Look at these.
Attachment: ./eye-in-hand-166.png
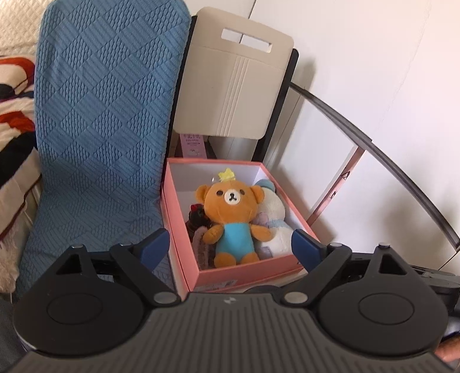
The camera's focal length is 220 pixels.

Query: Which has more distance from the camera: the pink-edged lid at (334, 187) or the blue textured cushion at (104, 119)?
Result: The pink-edged lid.
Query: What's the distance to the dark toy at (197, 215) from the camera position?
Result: 498mm.
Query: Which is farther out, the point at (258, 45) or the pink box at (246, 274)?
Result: The point at (258, 45).
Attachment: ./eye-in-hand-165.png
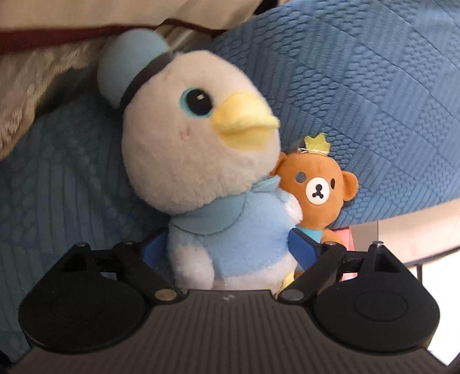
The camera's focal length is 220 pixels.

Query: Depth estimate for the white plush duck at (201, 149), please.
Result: 127mm.
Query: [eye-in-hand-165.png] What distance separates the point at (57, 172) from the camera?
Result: 123mm.
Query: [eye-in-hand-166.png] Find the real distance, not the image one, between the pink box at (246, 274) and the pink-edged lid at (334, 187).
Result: 355mm.
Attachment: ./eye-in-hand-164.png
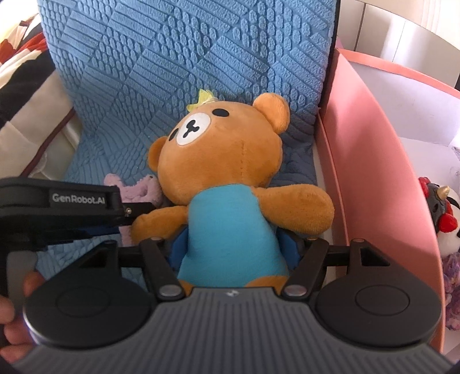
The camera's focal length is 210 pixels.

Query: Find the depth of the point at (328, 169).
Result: 199mm.
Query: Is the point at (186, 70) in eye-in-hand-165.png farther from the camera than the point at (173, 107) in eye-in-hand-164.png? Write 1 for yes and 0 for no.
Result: 0
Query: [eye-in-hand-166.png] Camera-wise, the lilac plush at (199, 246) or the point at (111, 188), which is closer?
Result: The lilac plush at (199, 246).
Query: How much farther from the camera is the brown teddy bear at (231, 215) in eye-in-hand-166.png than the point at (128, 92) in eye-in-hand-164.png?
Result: 224mm.
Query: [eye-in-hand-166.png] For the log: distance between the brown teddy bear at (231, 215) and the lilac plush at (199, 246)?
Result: 94mm.
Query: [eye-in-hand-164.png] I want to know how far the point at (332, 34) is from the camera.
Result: 146mm.
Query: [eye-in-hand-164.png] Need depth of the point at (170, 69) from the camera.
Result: 212mm.
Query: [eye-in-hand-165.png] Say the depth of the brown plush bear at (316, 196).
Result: 276mm.
